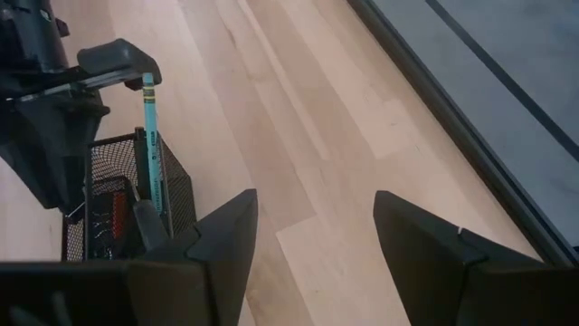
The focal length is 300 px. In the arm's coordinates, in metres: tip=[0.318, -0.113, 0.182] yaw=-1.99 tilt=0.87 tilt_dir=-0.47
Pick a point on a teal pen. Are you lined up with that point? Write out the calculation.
Teal pen: pixel (152, 140)
Going straight down, the gripper lands at: (288, 282)
Offset right in the image ≈ -0.108 m
Offset up in the image ≈ 0.084 m
Image right, in the arm's axes = (cos(yaw), sin(yaw)) = (cos(-1.99), sin(-1.99)) = (-0.407, -0.913)
Image up, in the arm's axes = (-sin(yaw), cos(yaw)) = (0.913, -0.407)
Move = offset right × image right + offset up × image up = -0.108 × (-0.407, -0.913) + 0.084 × (0.913, -0.407) = (0.121, 0.064) m
Goal = tip + move = (0.318, -0.113) + (0.121, 0.064) = (0.439, -0.049) m
Distance to move = √(0.121² + 0.064²) = 0.137 m
Lined up (within 0.02 m)? 0.137 ≥ 0.02, so no
